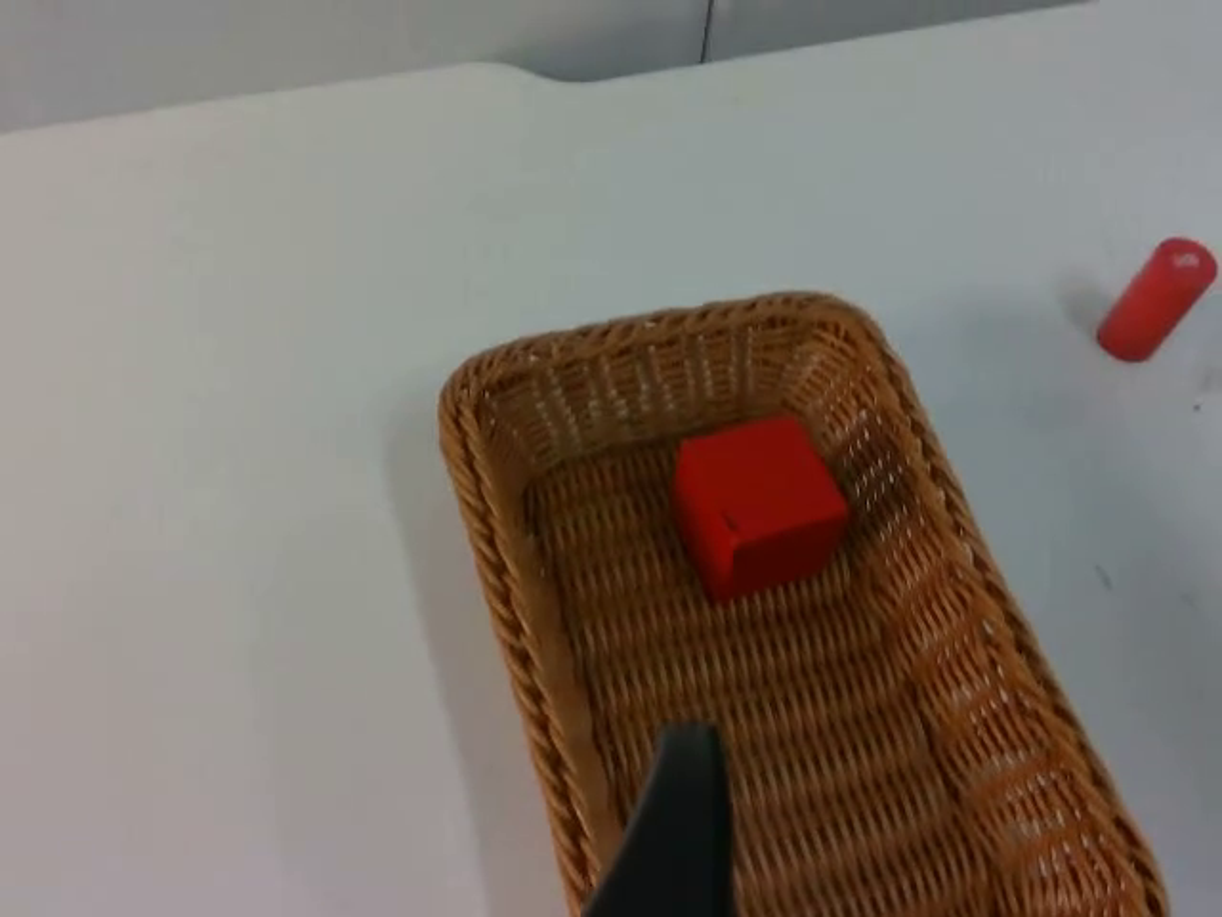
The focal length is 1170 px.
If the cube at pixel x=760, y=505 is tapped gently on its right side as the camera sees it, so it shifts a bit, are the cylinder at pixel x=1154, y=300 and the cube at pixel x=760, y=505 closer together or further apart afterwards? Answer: Further apart.
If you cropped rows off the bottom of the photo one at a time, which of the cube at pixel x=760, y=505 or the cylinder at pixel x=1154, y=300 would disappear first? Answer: The cube.
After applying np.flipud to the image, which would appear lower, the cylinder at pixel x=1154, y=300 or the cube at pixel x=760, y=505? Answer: The cylinder.
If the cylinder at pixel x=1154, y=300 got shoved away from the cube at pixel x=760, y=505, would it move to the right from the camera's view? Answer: Yes.
